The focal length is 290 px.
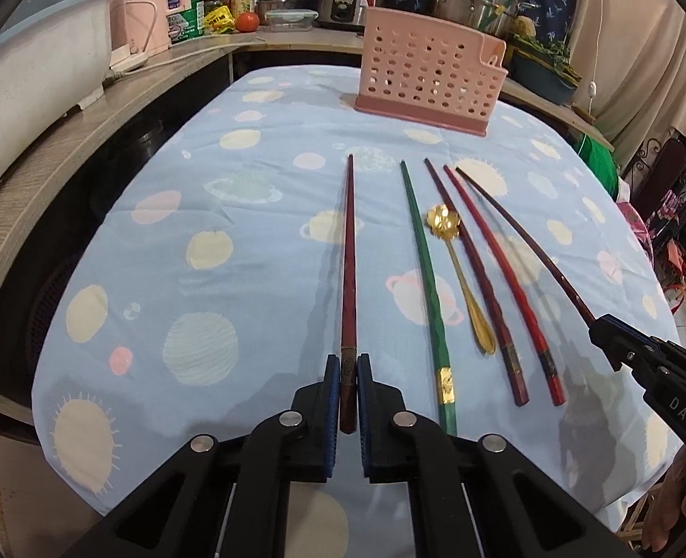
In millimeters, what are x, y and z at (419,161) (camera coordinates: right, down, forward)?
(76, -118, 267)

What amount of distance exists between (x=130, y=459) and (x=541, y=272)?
31.7 cm

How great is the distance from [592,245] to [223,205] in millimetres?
373

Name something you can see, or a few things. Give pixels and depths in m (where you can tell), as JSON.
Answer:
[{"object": "dark red chopstick", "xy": [348, 264], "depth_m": 0.175}, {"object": "wooden counter", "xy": [65, 136]}, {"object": "green chopstick", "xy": [427, 292], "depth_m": 0.179}, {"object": "bright red chopstick", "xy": [515, 287], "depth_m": 0.187}, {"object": "pink perforated utensil basket", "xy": [425, 87], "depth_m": 0.290}, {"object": "gold flower spoon", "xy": [459, 273], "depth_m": 0.192}]

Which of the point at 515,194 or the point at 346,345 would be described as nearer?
the point at 346,345

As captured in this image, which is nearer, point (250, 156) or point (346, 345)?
point (346, 345)

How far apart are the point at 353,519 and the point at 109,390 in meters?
0.155

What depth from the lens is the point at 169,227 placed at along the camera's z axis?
19.5cm

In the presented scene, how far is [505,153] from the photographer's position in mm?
310

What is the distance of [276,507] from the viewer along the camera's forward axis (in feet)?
0.140

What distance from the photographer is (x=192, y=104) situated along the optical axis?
0.485 m

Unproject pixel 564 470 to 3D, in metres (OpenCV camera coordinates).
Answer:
(0.141, 0.121, 0.112)

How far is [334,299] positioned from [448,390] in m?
0.085

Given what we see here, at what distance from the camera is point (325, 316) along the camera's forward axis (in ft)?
0.544

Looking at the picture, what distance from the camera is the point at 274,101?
33.8 centimetres

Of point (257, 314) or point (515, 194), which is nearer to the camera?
point (257, 314)

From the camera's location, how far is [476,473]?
0.180 ft

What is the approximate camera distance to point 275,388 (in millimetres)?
140
